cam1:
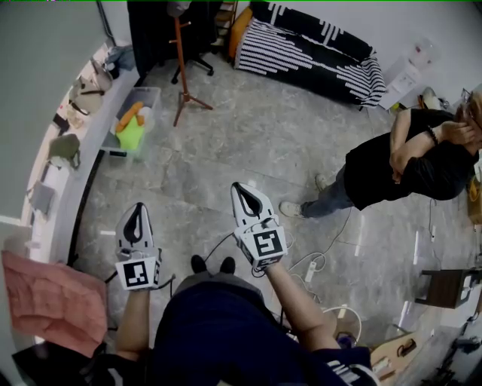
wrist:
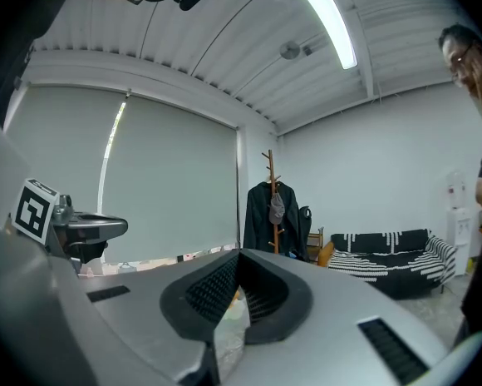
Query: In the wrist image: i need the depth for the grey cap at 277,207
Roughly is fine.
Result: 111 cm
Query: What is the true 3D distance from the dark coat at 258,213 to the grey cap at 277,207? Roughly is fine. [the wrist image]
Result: 19 cm
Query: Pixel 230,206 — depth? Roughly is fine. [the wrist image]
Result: 212 cm
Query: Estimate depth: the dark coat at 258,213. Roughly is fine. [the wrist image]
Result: 119 cm
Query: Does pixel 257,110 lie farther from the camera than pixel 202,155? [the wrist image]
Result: Yes
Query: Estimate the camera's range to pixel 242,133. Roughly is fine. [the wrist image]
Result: 226 cm
